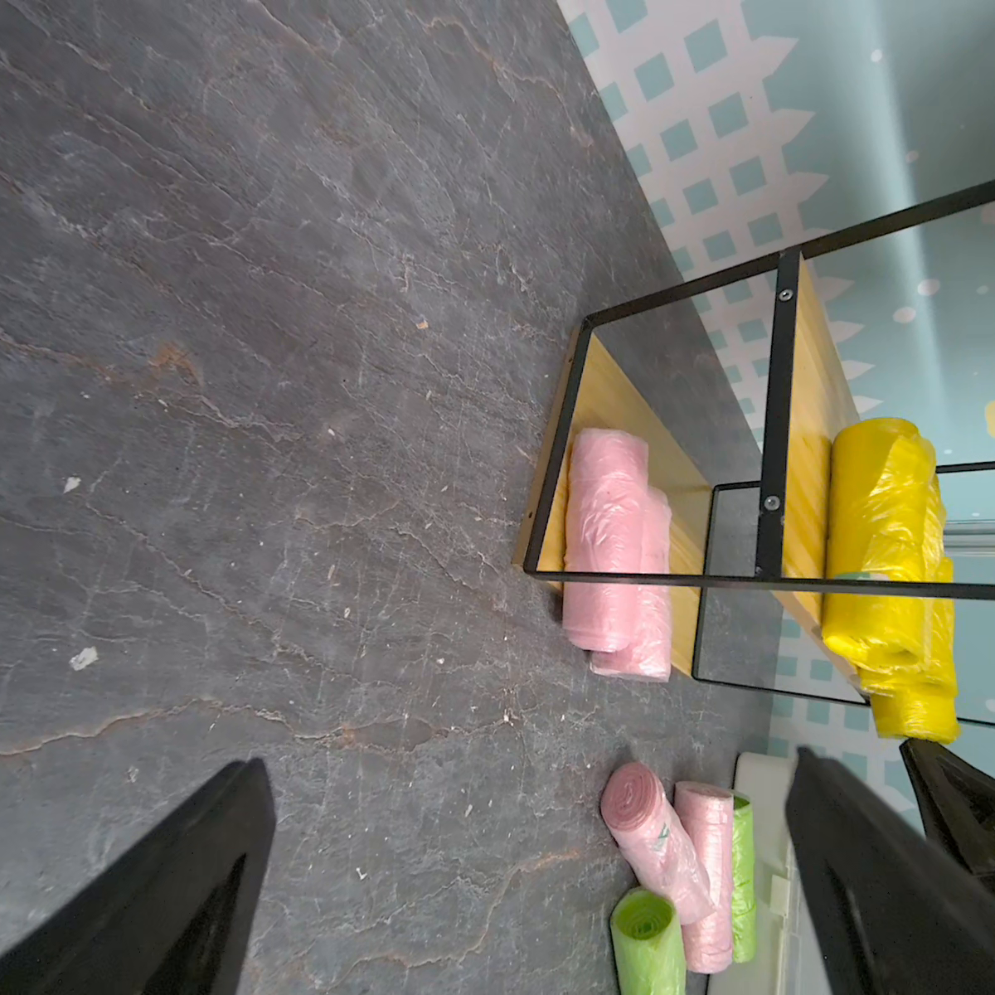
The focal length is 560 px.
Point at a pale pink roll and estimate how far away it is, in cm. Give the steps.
Pixel: (656, 847)
Endpoints: (616, 770), (695, 921)
Span in the image = √((695 − 616)² + (921 − 770)²) = 170 px
True span ≈ 13.9 cm
Distance from the camera = focal length × true span / span in the image = 560 × 13.9 / 170 = 45.8 cm
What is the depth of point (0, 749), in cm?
18.2
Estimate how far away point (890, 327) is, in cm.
63.8
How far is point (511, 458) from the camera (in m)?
0.388
